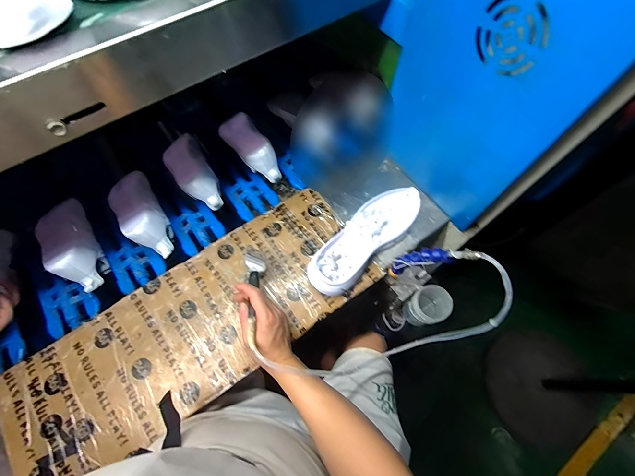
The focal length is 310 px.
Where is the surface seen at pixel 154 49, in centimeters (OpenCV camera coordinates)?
(-18.0, -20.8, 34.5)

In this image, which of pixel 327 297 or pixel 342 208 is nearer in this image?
pixel 327 297

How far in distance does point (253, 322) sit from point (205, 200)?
30.5 centimetres

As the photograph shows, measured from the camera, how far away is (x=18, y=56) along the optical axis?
11.66 inches

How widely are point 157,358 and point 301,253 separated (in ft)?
1.04

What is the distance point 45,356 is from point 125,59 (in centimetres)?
52.7

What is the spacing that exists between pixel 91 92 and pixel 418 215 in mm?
575

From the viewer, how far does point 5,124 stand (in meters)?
0.31

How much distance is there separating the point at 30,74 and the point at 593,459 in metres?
1.83

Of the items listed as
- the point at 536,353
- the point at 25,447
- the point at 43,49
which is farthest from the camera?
the point at 536,353

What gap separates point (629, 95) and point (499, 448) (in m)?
1.48

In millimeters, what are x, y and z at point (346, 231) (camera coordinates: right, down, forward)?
(58, -14, 625)

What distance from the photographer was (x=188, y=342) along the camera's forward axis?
0.56 m

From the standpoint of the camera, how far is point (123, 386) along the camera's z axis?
20.74 inches

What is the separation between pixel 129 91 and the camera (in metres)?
0.37

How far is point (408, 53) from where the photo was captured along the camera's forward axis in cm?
52.9

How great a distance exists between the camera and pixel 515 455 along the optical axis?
1.26 metres

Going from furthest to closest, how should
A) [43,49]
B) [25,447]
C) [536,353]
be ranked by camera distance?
[536,353] → [25,447] → [43,49]

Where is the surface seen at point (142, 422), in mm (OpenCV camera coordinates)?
(-285, 299, 507)

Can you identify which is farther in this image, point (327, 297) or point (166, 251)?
point (166, 251)

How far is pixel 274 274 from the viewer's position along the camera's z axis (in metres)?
0.61

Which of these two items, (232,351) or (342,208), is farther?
(342,208)

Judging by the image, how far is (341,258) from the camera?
60.2 centimetres
